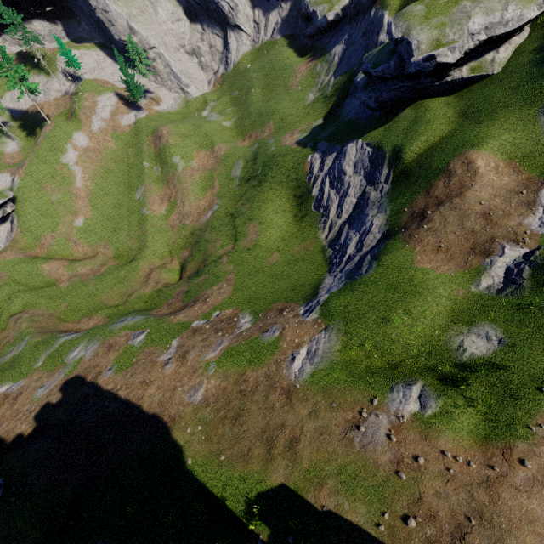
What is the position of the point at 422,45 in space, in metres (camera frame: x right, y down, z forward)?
(13.40, -20.12, 24.16)

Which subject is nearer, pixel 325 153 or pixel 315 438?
pixel 315 438

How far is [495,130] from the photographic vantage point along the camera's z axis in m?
21.7

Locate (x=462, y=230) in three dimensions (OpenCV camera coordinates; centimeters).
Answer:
(1414, -305, 2016)

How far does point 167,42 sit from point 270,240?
2241 inches

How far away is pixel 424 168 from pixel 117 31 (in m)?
70.2

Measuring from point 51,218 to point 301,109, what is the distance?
4736cm

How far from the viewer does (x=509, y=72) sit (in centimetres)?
2319

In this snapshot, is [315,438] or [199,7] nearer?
[315,438]

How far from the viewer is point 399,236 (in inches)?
900

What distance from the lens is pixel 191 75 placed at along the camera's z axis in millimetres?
62594

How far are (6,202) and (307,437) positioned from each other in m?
60.1

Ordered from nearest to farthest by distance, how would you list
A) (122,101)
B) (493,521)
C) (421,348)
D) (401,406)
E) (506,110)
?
(493,521) < (401,406) < (421,348) < (506,110) < (122,101)

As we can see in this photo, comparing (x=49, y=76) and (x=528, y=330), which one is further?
(x=49, y=76)

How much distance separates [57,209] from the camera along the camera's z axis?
48.2m

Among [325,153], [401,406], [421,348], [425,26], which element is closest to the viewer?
[401,406]

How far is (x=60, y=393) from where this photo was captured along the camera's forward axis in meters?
23.6

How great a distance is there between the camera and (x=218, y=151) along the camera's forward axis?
4959 centimetres

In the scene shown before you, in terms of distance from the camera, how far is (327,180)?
33875 mm

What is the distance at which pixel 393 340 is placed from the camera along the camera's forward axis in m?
17.6

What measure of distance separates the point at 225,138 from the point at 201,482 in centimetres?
5253

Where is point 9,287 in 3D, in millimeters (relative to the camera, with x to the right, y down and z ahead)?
(-36996, 2219, 38375)

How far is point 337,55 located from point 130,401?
56.9 m
